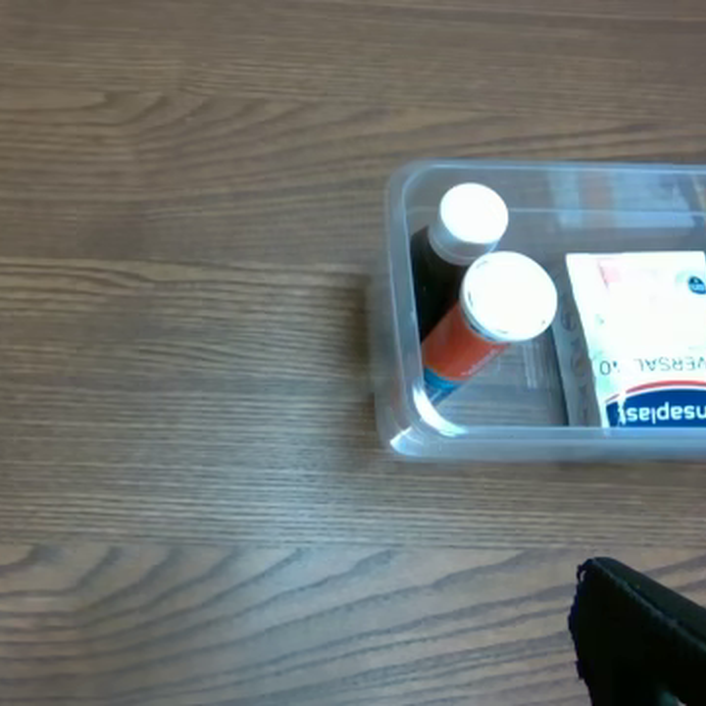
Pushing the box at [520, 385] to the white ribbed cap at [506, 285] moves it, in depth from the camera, closer
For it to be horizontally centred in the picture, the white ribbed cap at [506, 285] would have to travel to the left.
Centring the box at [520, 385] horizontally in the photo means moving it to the left.
